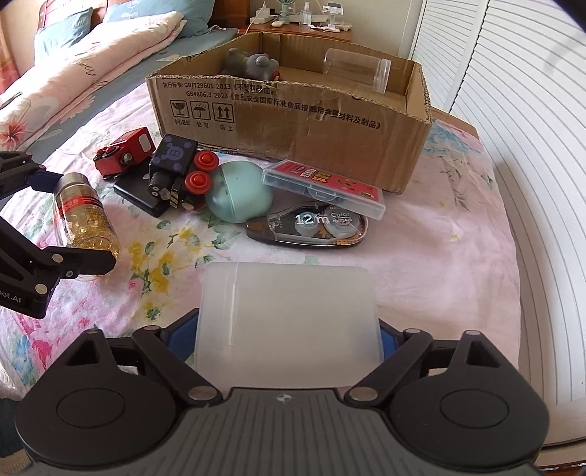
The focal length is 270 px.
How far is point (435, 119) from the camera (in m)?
0.324
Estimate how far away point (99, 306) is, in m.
0.154
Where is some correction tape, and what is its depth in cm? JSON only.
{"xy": [311, 227], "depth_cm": 18.7}
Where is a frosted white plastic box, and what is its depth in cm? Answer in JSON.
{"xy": [288, 319], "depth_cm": 10.4}
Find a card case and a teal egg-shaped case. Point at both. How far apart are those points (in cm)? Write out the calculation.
Card case: pixel (322, 187), depth ≈ 18.0 cm
Teal egg-shaped case: pixel (238, 198), depth ≈ 18.5 cm
Difference in the image plane ≈ 5.8 cm
Depth difference = 18.5 - 18.0 = 0.5 cm
Straight-line distance = √(difference in the image plane² + depth difference²) = √(5.8² + 0.5²) = 5.8 cm
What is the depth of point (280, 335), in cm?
10.0
